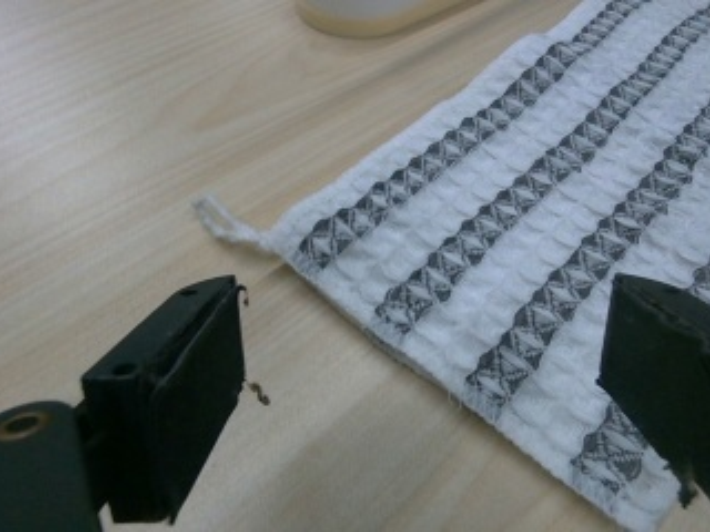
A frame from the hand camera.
Prompt: Tell me the distance from the camera to the surface at x=684, y=171. Answer in a sentence.
Response: I'd say 0.177 meters.

Prompt: please estimate depth for the cloth at x=569, y=209
Tell me briefly.
Response: 0.168 meters from the camera.

Prompt: I want the one farther from the camera, the surface at x=178, y=329 or the surface at x=136, y=105. Answer in a sentence.
Response: That would be the surface at x=136, y=105.

Prompt: Find which of the surface at x=140, y=371 and the surface at x=384, y=397 lies farther from the camera. Answer in a sentence.
Response: That's the surface at x=384, y=397.

Prompt: Which is nearest the camera out of the surface at x=566, y=393 and the surface at x=183, y=125? Tell me briefly.
Response: The surface at x=566, y=393.

